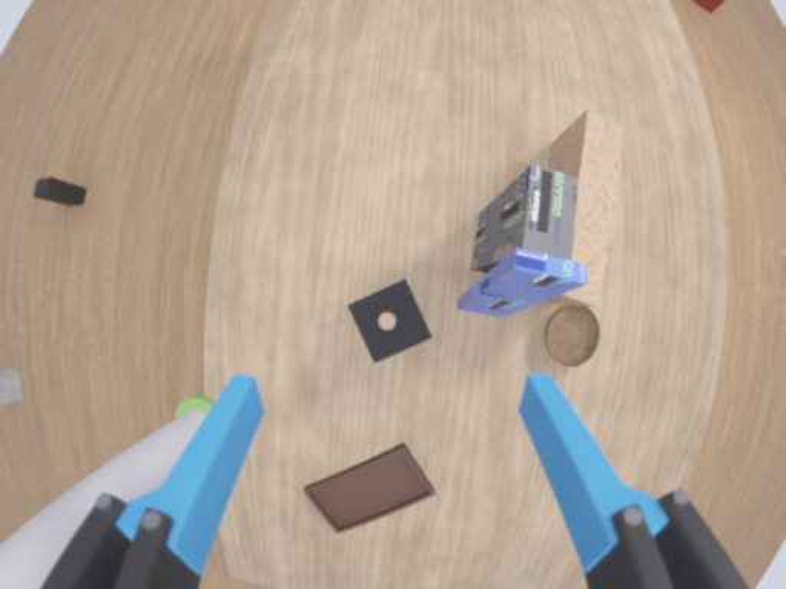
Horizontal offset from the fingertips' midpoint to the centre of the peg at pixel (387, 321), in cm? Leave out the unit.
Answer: 0.8
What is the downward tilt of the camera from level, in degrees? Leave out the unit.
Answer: 89
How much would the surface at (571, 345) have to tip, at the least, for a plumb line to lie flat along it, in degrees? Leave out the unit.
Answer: 90
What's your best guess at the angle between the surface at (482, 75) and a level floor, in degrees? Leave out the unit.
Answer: 0
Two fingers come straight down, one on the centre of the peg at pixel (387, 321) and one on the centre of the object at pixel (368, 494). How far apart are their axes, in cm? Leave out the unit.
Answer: 24.9
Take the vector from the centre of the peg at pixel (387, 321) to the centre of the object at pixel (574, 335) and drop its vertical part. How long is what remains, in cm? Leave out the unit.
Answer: 24.2
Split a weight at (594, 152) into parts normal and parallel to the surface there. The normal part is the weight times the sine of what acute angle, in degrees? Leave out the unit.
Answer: 90
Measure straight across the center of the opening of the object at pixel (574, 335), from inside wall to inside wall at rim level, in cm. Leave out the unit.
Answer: 8.2
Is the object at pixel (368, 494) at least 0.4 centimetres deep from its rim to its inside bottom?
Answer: yes
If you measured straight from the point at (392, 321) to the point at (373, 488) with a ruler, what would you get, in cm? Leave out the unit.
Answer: 25.1
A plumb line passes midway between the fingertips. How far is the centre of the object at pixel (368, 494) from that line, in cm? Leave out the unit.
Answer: 24.7
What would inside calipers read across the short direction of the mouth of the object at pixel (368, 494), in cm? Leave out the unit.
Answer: 7.9
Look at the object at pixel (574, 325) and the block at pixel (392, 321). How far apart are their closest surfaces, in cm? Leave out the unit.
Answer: 14.8
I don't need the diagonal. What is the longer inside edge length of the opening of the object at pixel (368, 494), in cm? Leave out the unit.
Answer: 15.1
